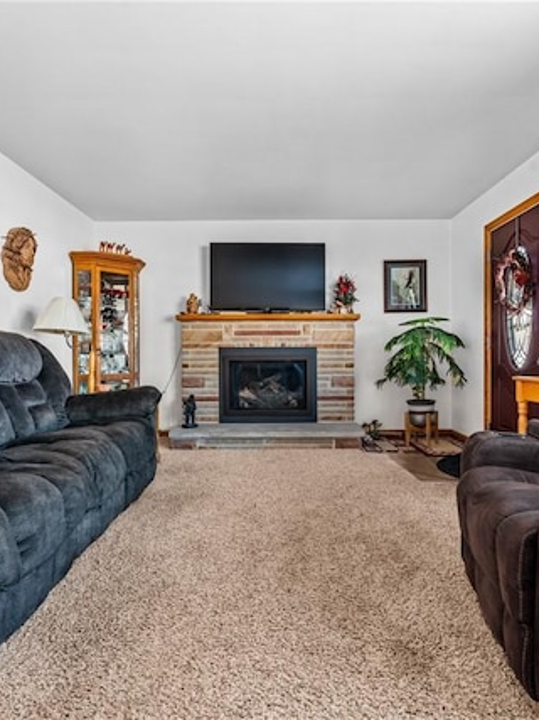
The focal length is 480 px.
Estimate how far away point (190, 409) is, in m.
4.971
